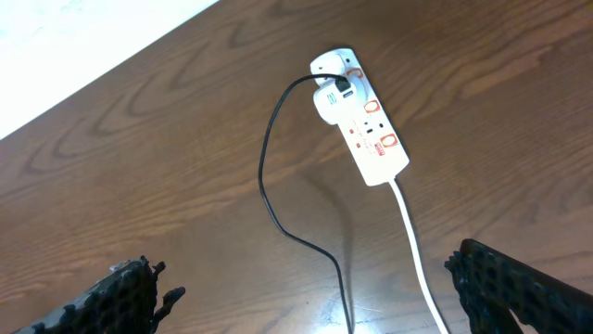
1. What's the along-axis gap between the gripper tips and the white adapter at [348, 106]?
Looks like 13 in.
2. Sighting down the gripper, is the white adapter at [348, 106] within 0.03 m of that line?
No.
